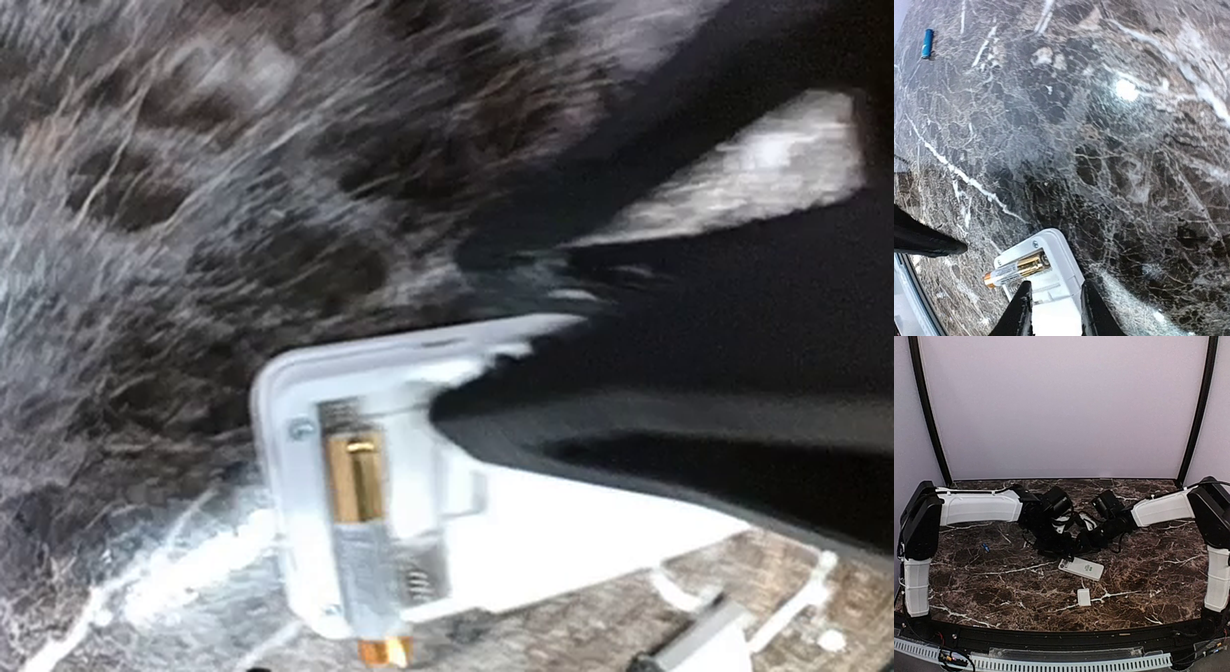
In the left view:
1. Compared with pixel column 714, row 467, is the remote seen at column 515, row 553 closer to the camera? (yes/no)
no
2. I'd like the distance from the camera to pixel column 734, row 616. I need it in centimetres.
The camera is 16.8 centimetres from pixel column 734, row 616.
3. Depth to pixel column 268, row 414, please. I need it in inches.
Somewhere near 4.1 inches.
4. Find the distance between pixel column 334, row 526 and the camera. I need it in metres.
Its depth is about 0.108 metres.
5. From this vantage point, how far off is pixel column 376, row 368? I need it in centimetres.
Estimated at 10.6 centimetres.
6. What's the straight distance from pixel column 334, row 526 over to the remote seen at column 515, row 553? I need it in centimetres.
Close to 3.5 centimetres.
